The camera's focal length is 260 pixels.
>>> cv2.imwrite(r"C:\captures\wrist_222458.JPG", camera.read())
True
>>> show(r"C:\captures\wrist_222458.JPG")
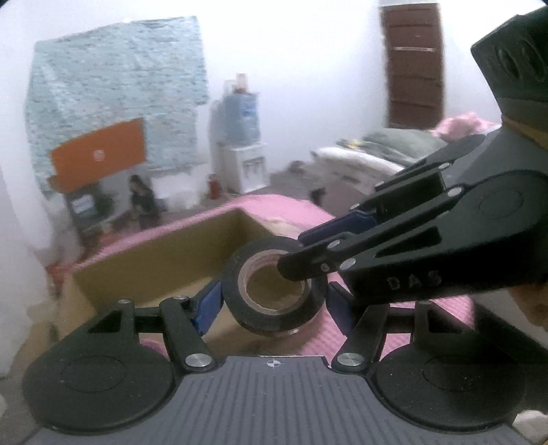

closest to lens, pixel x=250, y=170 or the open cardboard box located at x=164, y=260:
The open cardboard box located at x=164, y=260.
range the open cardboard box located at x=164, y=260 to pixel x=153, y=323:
32.0 cm.
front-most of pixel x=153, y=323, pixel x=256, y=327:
Pixel x=153, y=323.
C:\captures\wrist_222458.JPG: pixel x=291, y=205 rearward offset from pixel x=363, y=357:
55.7 cm.
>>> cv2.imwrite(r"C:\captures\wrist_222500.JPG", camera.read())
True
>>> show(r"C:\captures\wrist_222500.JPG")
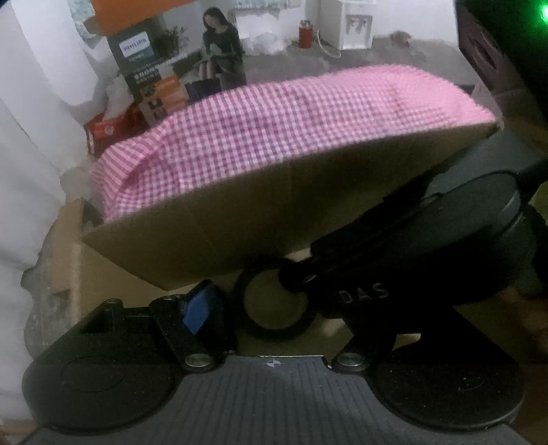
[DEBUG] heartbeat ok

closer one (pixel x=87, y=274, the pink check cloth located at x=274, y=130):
Pixel x=87, y=274.
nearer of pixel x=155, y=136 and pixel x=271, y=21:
Pixel x=155, y=136.
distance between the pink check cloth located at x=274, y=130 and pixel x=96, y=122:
101.7 cm.
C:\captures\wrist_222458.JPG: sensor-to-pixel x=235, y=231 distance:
43.5 cm.
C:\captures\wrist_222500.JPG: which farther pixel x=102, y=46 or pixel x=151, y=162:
Pixel x=102, y=46.
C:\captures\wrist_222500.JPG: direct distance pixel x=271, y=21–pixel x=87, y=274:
157.2 cm.
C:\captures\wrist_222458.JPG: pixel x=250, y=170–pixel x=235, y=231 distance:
142.5 cm.
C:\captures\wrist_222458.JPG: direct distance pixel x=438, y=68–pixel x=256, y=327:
297.0 cm.
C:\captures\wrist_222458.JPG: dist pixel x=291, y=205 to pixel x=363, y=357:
56.4 cm.
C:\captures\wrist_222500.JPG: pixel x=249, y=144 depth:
27.7 cm.
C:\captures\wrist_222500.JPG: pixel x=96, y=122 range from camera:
84.7 cm.
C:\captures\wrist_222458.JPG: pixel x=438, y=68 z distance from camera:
189.8 cm.
